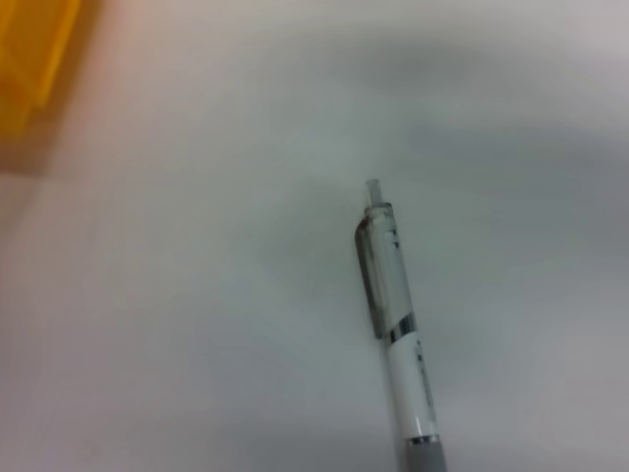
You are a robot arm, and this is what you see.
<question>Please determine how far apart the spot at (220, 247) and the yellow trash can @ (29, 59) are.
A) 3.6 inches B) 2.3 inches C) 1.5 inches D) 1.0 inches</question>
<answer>A</answer>
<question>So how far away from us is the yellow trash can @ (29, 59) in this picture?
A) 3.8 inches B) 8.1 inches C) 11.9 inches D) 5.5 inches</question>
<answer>B</answer>
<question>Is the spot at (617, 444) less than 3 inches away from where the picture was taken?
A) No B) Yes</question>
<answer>A</answer>
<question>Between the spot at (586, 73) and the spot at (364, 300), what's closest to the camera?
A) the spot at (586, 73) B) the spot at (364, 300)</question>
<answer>B</answer>
